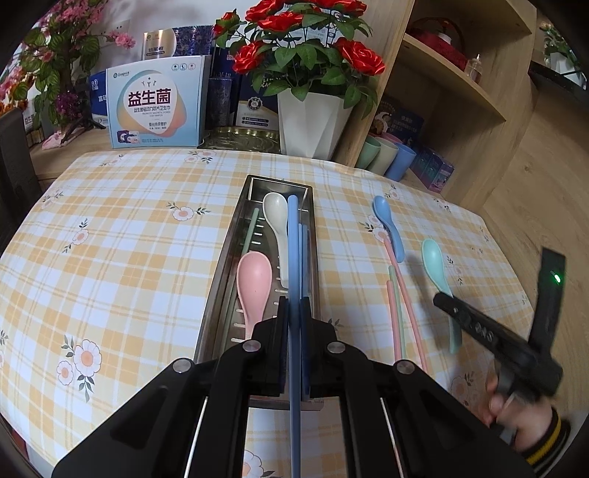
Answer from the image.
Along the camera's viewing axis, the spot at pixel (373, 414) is 4.7 cm out.
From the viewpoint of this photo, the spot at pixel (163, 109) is 39.9 cm away.
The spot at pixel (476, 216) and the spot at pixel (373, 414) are 79.1 cm apart.
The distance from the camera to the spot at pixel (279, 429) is 14.4 cm.
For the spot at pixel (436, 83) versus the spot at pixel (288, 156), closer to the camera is the spot at pixel (288, 156).
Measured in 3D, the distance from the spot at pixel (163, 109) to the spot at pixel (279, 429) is 61.3 cm.
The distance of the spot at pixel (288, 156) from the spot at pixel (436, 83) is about 66.9 cm.
